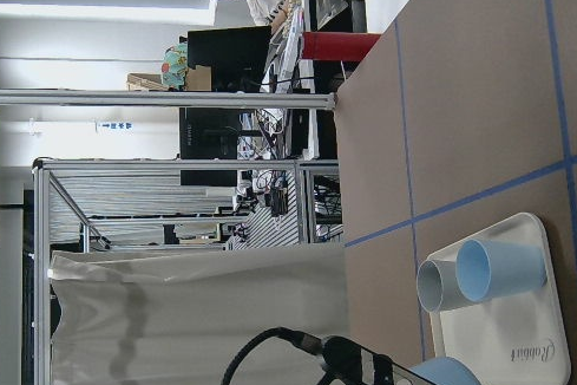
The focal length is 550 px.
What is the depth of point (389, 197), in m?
1.114
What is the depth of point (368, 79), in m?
1.213
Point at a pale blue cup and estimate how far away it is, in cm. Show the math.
Position in the image: (494, 269)
Endpoints: (501, 242), (501, 295)
Span in pixels = 295 - 242 = 53 px
Real span: about 6.5 cm
Distance from the camera = focal length * real span / span in pixels = 550 * 6.5 / 53 = 67.5 cm
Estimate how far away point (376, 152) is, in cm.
117.1
